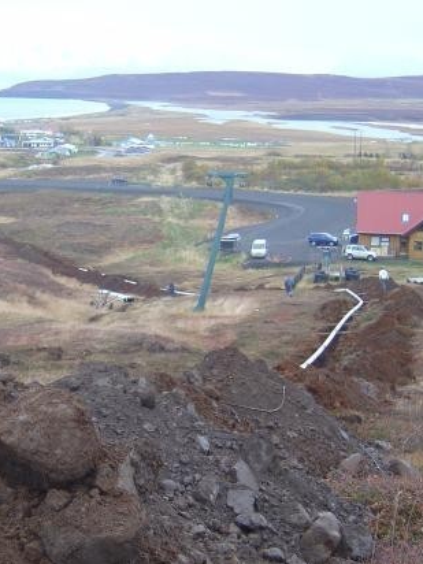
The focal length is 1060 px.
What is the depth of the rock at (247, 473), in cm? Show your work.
Edge pixels: (238, 459), (254, 491)
Real size ≈ 28.8 cm
Size in pixels = √((254 − 238)² + (491 − 459)²) = 36 px
Depth = focal length × real size ÷ size in pixels = 1060 × 28.8 ÷ 36 = 848.0 cm
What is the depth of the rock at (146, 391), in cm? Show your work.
Edge pixels: (144, 377), (149, 409)
Real size ≈ 28.0 cm
Size in pixels = √((149 − 144)² + (409 − 377)²) = 32 px
Depth = focal length × real size ÷ size in pixels = 1060 × 28.0 ÷ 32 = 927.5 cm
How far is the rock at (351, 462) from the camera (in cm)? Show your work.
Edge pixels: (340, 463), (363, 463)
Real size ≈ 24.8 cm
Size in pixels = 363 − 340 = 23 px
Depth = focal length × real size ÷ size in pixels = 1060 × 24.8 ÷ 23 = 1143.0 cm
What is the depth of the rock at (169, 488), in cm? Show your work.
Edge pixels: (159, 487), (180, 487)
Real size ≈ 15.5 cm
Size in pixels = 180 − 159 = 21 px
Depth = focal length × real size ÷ size in pixels = 1060 × 15.5 ÷ 21 = 782.4 cm
